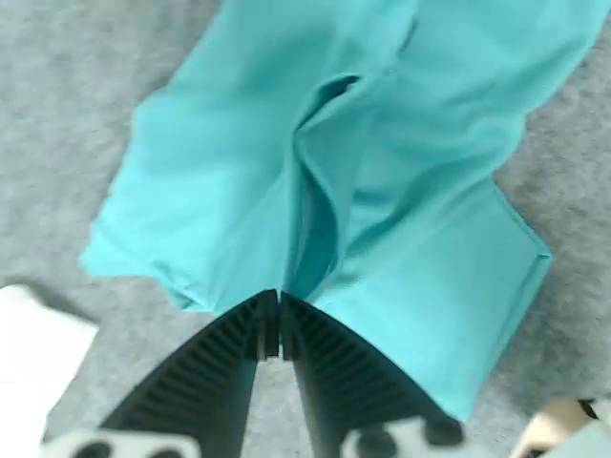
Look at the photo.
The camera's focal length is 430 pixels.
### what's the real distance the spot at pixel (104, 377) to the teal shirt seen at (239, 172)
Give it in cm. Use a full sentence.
distance from the spot at pixel (104, 377) to the teal shirt seen at (239, 172) is roughly 17.2 cm

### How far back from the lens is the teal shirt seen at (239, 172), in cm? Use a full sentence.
The depth of the teal shirt seen at (239, 172) is 23.1 cm.

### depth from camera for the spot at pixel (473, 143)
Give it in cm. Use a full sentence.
Looking through the camera, the spot at pixel (473, 143) is about 21.4 cm away.

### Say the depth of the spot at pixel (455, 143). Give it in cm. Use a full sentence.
The camera's distance to the spot at pixel (455, 143) comes out to 21.5 cm.

